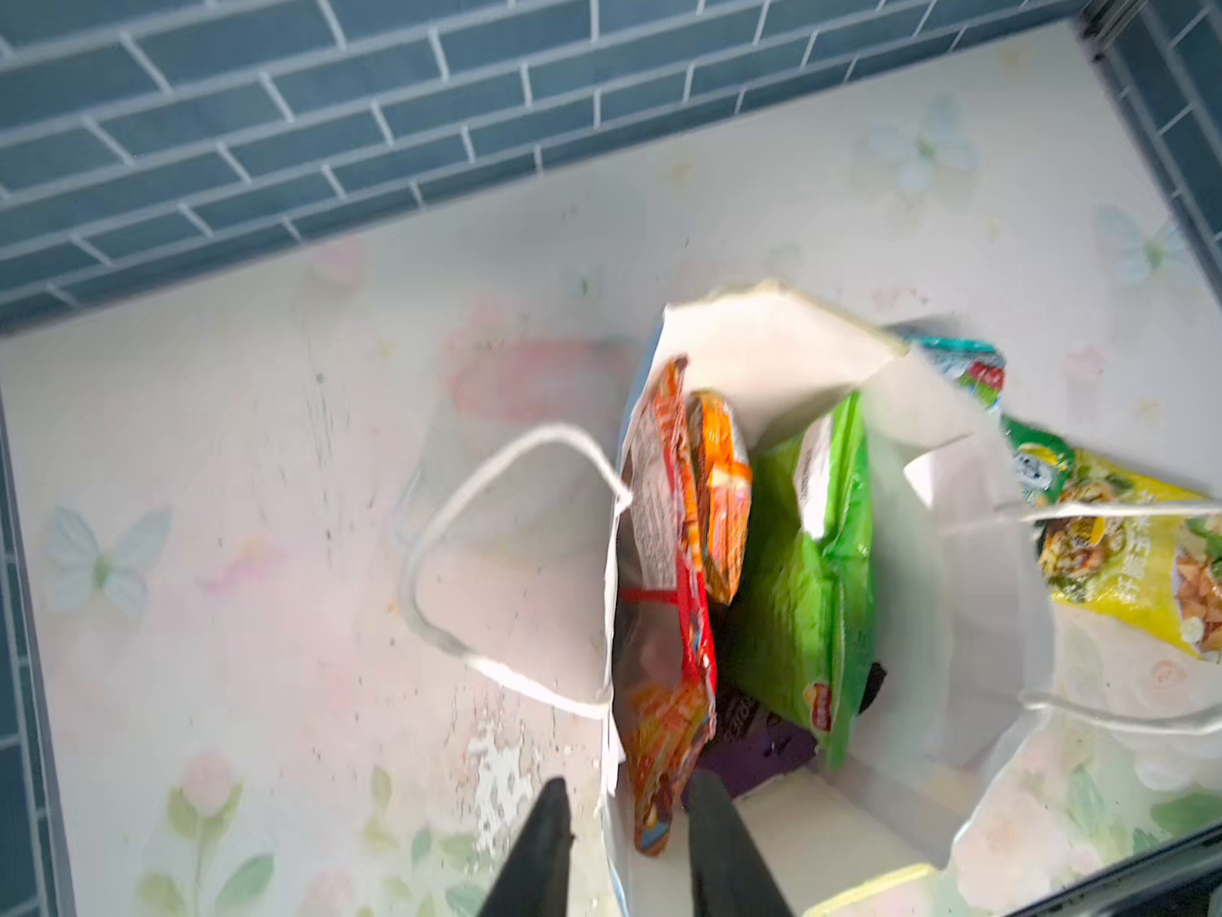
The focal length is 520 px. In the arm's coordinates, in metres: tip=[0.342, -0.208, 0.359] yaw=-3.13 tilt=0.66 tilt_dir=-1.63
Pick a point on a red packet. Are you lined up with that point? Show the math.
Red packet: at (667, 512)
Spot straight below the gripper: (609, 635)
Offset right in the picture ≈ 0.025 m
Offset up in the picture ≈ 0.068 m
Picture right, in the arm's axes = (cos(yaw), sin(yaw)) = (cos(-3.13), sin(-3.13)) = (-1.000, -0.012)
Picture up, in the arm's axes = (-sin(yaw), cos(yaw)) = (0.012, -1.000)
Move = offset right · picture right + offset up · picture up = 0.025 · (-1.000, -0.012) + 0.068 · (0.012, -1.000) = (-0.024, -0.068) m
Target = tip + move = (0.342, -0.208) + (-0.024, -0.068) = (0.318, -0.276) m
Distance to move = √((-0.024)² + (-0.068)²) = 0.072 m
Lined up (within 0.02 m)? 0.072 ≥ 0.02, so no
